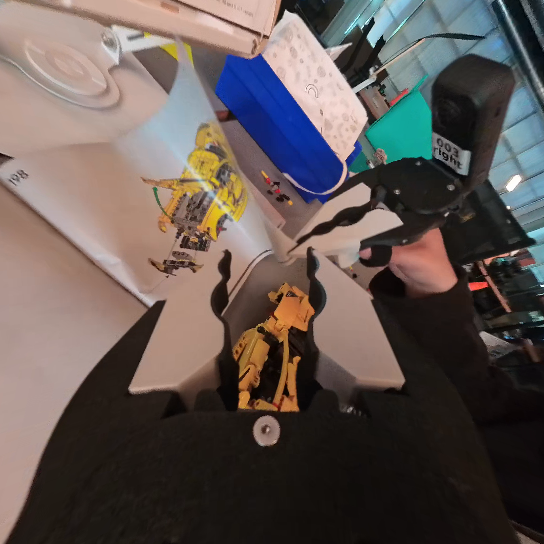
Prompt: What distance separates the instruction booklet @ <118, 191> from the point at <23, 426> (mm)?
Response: 174

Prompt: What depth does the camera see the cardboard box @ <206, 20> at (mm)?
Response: 182

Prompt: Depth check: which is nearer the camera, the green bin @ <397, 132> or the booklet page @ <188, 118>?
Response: booklet page

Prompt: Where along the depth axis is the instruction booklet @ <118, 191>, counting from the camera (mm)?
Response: 202

